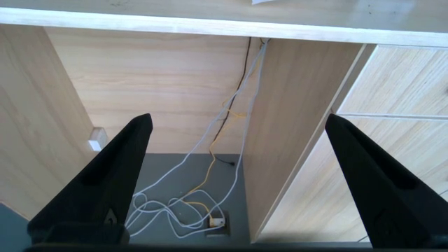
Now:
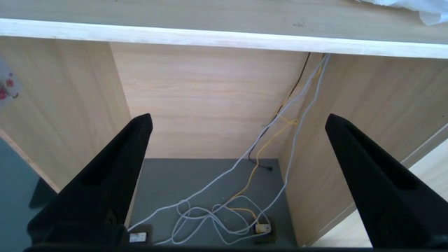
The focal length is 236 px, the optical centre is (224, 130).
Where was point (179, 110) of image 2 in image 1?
[132, 103]
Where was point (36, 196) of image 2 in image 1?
out of view
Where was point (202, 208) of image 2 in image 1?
[158, 201]
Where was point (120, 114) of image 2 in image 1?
[68, 107]
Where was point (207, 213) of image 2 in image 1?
[162, 206]
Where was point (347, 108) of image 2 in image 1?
[277, 99]
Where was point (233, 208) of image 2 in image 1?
[189, 202]
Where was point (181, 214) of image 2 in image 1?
[136, 207]
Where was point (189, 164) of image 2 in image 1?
[151, 158]
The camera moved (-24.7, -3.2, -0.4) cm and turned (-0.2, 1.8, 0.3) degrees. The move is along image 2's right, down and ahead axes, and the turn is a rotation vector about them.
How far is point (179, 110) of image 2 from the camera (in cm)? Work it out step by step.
Same point in image 1: (132, 103)
Lens distortion: small
Without the rotation = (132, 103) rotated by (0.2, -1.8, -0.3) degrees = (123, 102)
Parallax in x = 123 - 179 = -56 px
Pixels from centre = 123 - 224 = -101 px
Depth = (focal length * move right - pixels from centre * move ahead) / parallax = (236 * (-24.7) - (-101) * (-0.4)) / (-56) = (-5829.2 - 40.4) / (-56) = -5869.6 / (-56) = 104.8 cm
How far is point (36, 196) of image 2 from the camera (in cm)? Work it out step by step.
Same point in image 1: out of view, so can't triangulate
Depth ~ 102.9 cm
